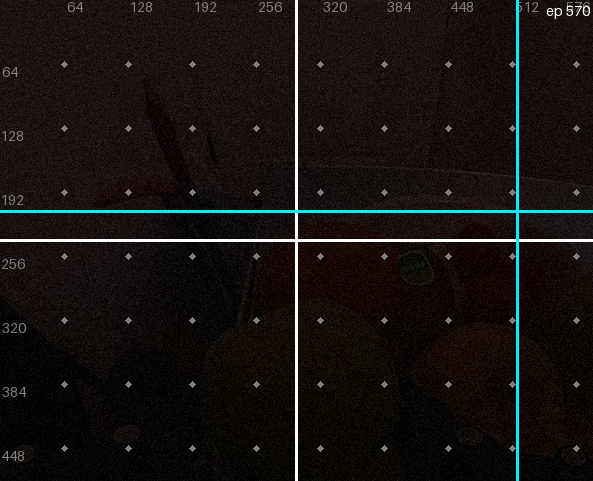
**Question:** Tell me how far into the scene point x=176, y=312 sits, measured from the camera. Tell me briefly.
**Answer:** That's 1.064 m.

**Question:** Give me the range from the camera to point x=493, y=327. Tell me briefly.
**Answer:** 0.127 m from the camera.

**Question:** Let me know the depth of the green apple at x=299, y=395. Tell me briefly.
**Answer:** Close to 0.071 m.

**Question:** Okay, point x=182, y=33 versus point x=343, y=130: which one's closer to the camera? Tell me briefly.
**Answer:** Point x=182, y=33.

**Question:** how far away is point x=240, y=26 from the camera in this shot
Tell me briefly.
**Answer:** Close to 0.923 m.

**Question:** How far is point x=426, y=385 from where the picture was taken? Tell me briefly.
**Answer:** I'd estimate 0.117 m.

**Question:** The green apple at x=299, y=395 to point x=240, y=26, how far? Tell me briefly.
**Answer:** Close to 1.081 m.

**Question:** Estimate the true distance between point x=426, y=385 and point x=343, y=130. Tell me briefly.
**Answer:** It comes to 1.131 m.

